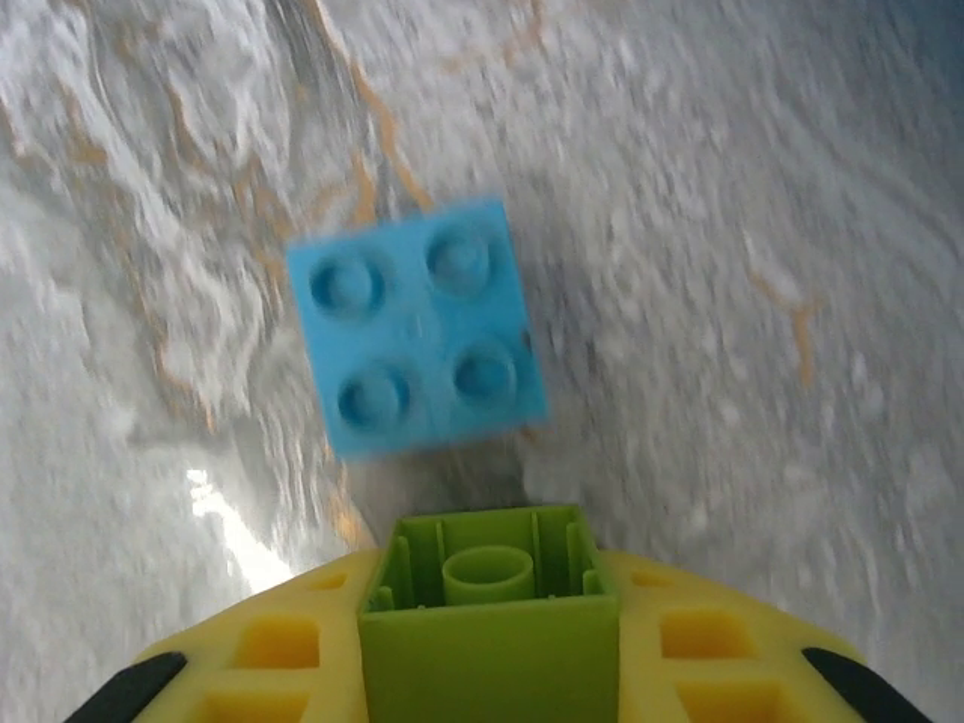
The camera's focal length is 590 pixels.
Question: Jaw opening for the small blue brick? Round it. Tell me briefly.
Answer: About 3 centimeters across.

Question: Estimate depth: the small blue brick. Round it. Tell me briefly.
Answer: Its depth is about 8 centimeters.

